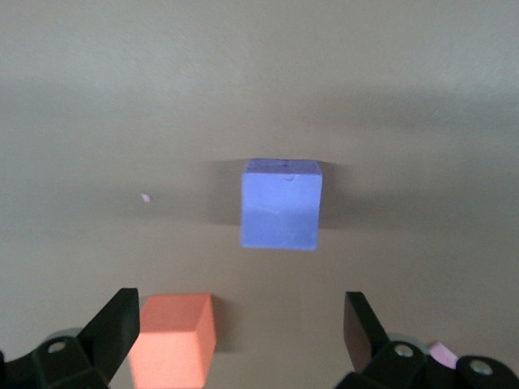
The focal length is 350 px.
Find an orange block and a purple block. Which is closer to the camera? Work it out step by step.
Orange block: pixel (172, 352), depth ≈ 30.2 cm
Purple block: pixel (280, 188), depth ≈ 26.2 cm
Comparison: 26.2 < 30.2
Closer to the camera: purple block
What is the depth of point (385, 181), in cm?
31.3
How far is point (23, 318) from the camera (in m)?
0.37
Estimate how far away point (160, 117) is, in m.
0.31
